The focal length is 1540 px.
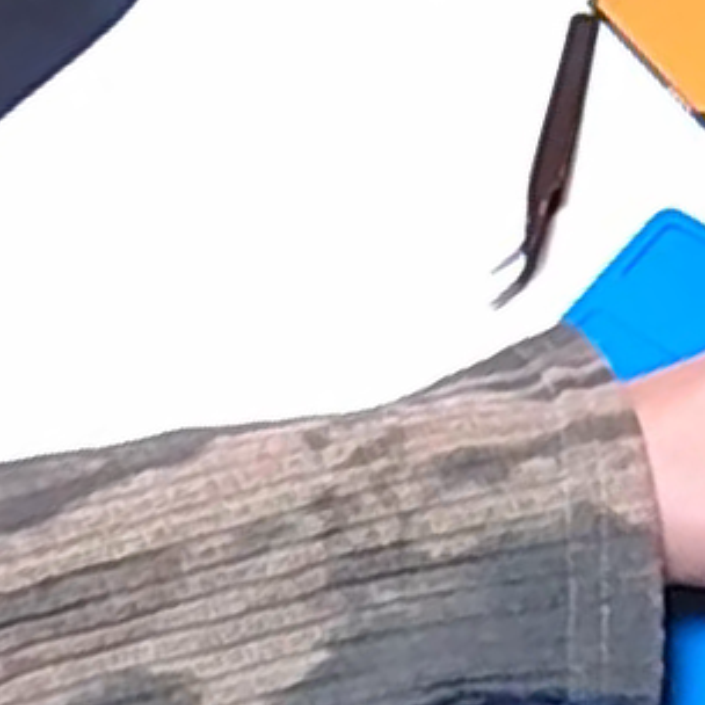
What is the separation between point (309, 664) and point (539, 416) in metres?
0.074

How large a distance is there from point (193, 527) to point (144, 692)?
3.9cm

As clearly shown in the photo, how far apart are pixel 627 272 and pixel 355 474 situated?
127 mm

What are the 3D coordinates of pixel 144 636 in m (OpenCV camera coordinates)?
(-0.044, 0.061, 0.341)

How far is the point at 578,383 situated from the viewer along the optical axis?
13.69 inches

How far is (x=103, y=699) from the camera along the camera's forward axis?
1.124 feet

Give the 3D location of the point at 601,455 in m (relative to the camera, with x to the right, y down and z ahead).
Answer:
(0.053, 0.022, 0.326)

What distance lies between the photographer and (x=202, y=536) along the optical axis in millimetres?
333

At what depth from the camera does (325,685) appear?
13.46 inches

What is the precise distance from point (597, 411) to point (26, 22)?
25.2 cm

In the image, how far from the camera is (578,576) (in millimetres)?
322

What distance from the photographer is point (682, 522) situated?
1.079 ft

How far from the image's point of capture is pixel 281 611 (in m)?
0.341

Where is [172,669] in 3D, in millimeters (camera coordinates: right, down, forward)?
(-38, 68, 342)

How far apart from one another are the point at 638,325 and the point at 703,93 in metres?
0.089

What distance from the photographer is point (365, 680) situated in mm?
339

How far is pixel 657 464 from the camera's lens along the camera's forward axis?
33.0 cm
